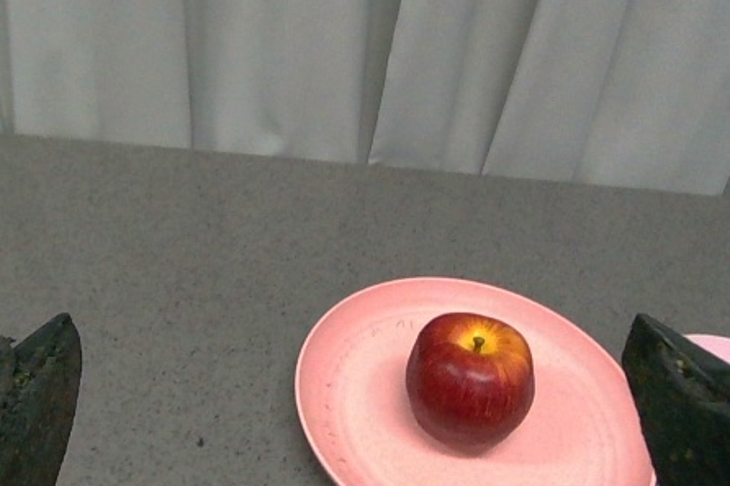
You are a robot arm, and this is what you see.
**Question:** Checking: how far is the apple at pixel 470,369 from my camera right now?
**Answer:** About 37.4cm.

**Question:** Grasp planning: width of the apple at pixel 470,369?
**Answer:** 7.3cm

